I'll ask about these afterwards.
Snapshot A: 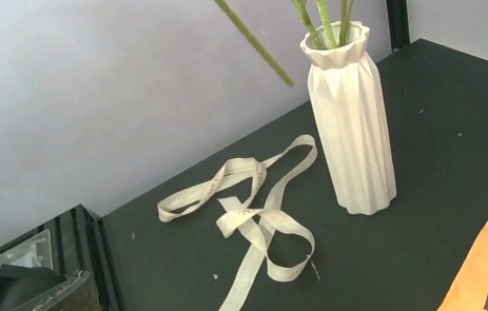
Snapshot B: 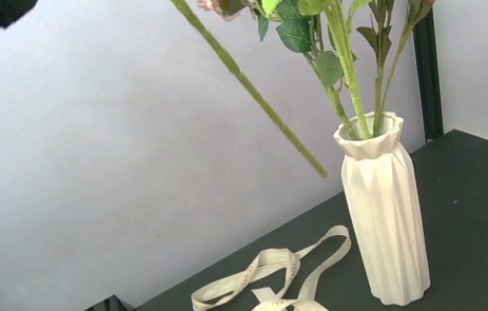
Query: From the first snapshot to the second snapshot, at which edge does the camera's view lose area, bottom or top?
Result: bottom
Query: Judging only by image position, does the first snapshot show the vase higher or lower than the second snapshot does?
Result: higher
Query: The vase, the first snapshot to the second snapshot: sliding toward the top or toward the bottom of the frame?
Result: toward the bottom
